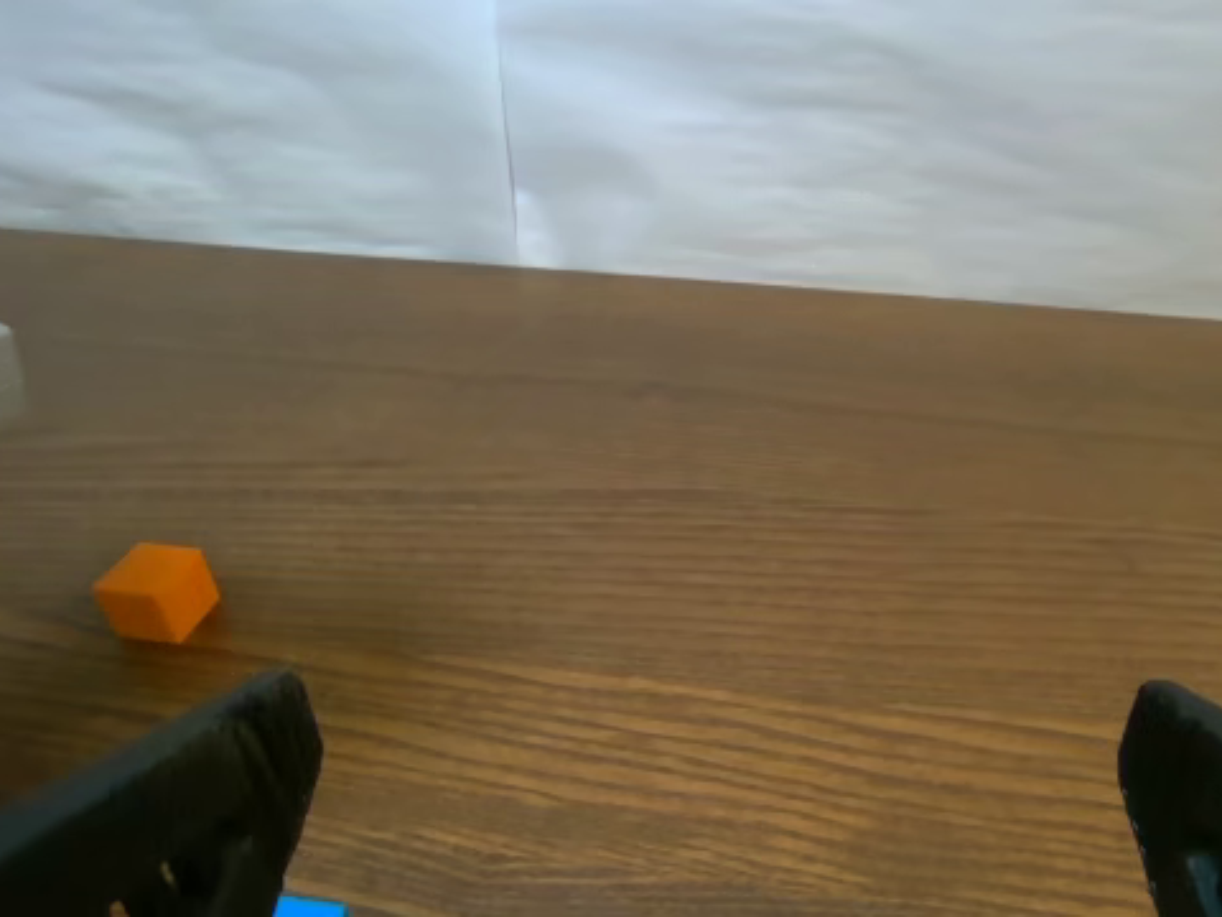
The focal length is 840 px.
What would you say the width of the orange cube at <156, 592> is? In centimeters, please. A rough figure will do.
about 4cm
